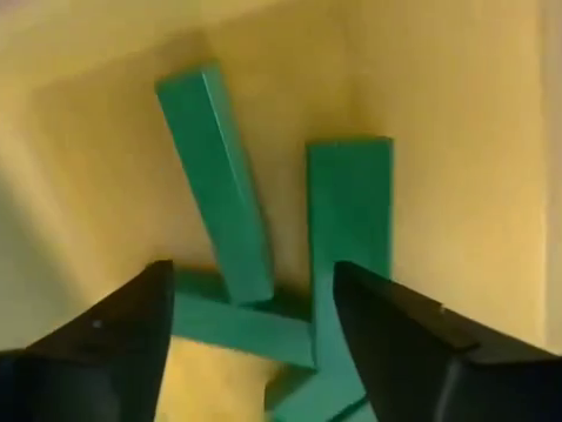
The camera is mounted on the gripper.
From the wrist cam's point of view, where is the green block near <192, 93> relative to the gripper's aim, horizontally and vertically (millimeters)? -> 20mm left and 49mm up
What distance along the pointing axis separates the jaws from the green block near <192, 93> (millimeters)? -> 12mm
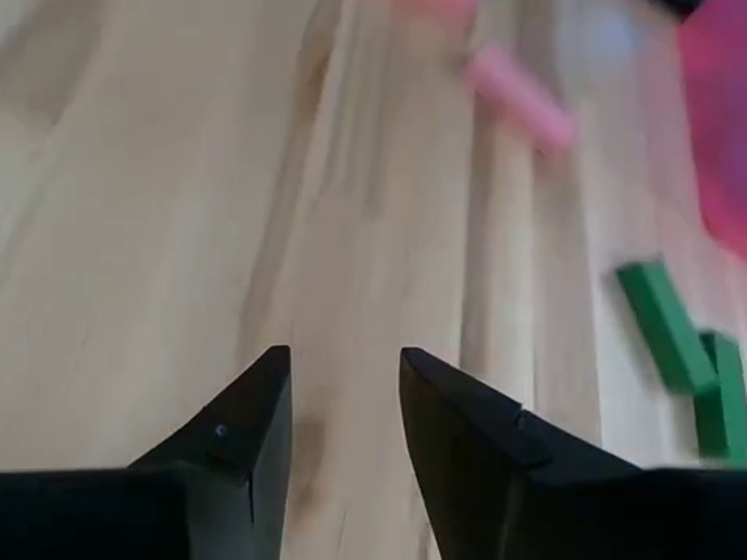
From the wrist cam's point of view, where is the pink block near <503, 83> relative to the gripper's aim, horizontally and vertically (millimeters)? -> 96mm right and 59mm up
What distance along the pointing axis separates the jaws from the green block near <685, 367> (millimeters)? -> 136mm
